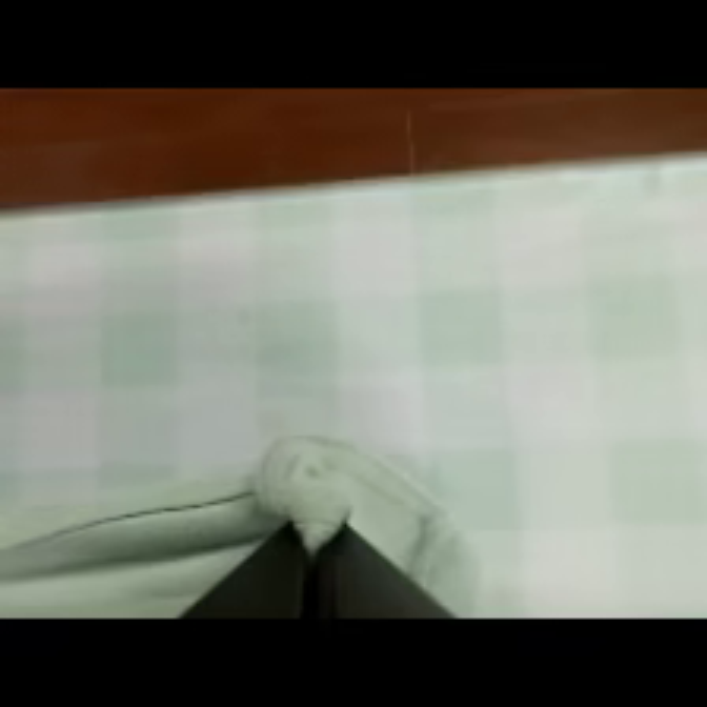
Distance of the spot at pixel [695, 440] from the lens, in mm? Number only.

318

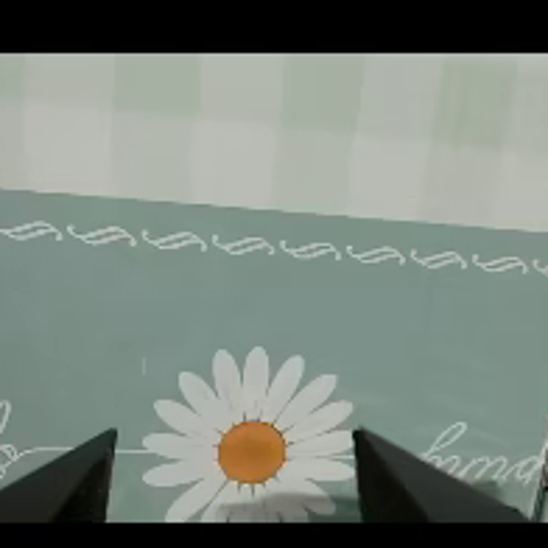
Distance of the spot at pixel [236, 255] from the lens, in mm? Number only.

332

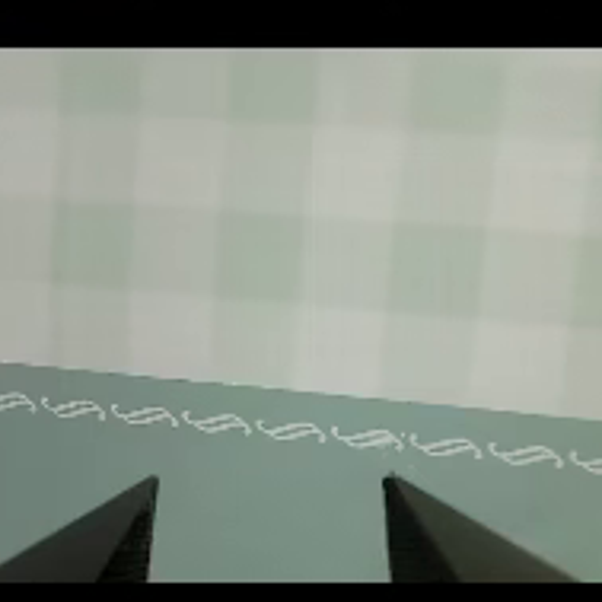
Distance of the spot at pixel [122, 132] from the lens, in mm? Number only.

333

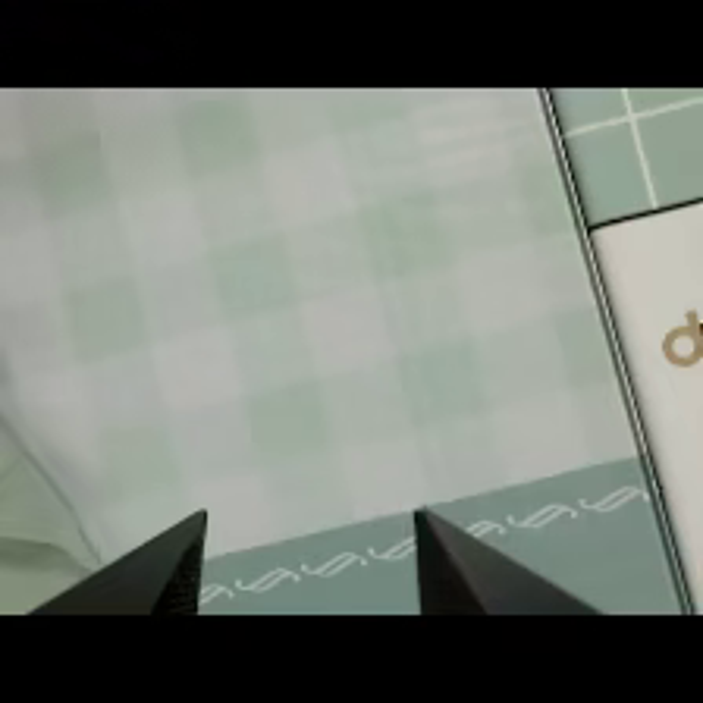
Distance of the spot at pixel [139, 478] from the lens, in mm? Number only.

378

